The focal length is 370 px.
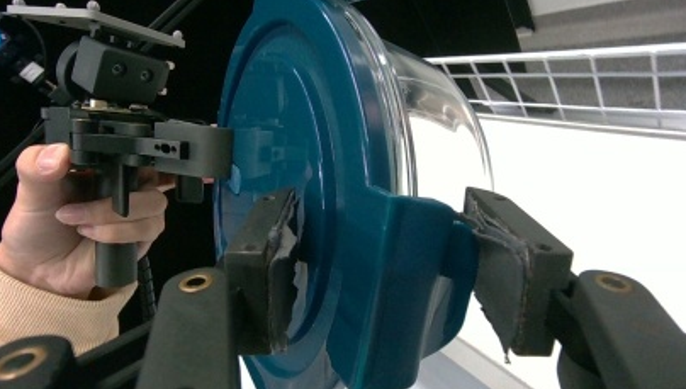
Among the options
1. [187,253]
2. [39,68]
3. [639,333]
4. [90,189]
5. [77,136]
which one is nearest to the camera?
[639,333]

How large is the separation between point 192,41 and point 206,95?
151mm

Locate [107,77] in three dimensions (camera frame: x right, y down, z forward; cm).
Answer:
(-13.4, -6.7, 21.1)

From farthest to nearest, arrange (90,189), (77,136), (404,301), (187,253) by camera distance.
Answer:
(187,253) > (90,189) > (77,136) > (404,301)

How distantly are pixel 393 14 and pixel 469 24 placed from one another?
27.6 cm

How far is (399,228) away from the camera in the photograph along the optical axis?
69mm

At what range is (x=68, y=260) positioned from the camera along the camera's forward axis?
0.794 ft

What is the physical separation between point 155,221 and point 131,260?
0.029m

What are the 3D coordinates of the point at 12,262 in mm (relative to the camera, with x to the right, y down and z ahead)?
(-211, 43, 237)

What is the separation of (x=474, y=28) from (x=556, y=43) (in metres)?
0.606

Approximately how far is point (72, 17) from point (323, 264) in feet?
0.682

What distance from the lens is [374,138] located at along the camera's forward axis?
79mm

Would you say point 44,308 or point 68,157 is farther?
point 44,308

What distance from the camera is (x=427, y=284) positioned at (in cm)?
7.2

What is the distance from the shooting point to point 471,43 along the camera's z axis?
52.06 inches

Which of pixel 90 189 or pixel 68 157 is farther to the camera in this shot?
pixel 90 189

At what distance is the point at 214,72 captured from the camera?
3.563 feet

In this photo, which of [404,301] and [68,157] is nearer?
[404,301]

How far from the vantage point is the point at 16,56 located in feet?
2.728

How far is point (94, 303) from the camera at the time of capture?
26.5 centimetres

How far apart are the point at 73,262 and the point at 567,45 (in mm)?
1870

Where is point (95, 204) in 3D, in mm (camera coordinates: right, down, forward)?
(-144, 6, 216)

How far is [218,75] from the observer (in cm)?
109.6
